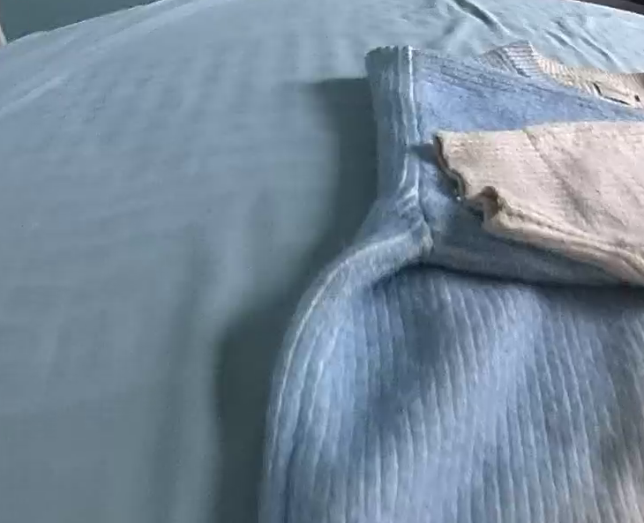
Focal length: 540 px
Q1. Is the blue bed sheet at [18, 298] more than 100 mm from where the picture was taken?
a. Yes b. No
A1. a

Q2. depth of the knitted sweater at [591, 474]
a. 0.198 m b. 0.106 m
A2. a

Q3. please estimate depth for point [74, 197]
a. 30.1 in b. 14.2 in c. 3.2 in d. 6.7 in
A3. b

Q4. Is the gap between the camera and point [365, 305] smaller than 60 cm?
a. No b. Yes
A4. b

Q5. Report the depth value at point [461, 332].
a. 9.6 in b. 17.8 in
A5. a

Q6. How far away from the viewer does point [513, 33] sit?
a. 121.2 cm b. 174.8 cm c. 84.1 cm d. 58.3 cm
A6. d

